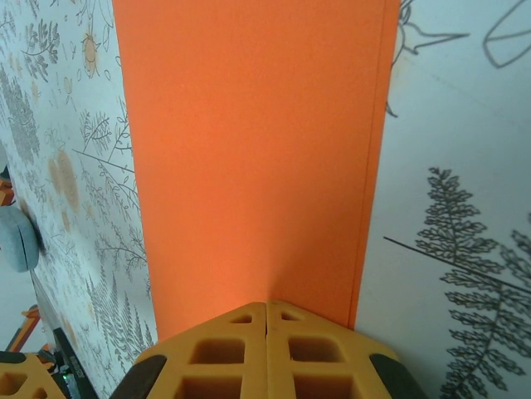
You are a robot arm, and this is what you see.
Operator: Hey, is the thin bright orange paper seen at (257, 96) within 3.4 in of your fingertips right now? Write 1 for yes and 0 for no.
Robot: 1
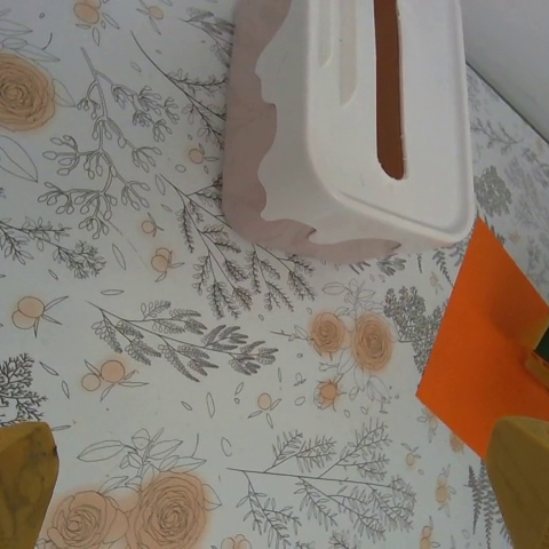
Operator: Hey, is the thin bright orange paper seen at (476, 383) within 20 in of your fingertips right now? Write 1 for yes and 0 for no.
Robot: 1
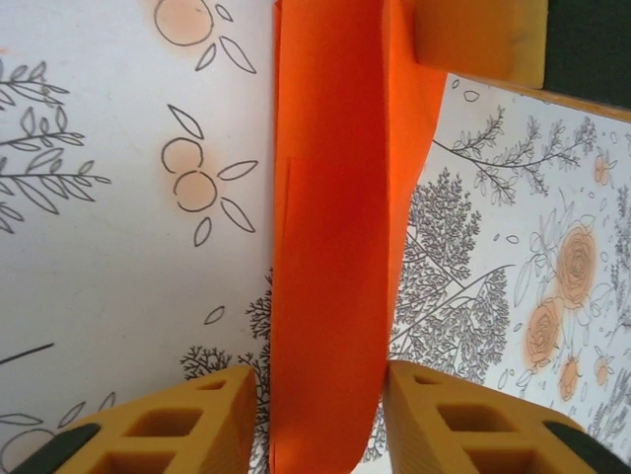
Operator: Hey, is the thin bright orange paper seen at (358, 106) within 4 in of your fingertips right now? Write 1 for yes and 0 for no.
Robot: 1
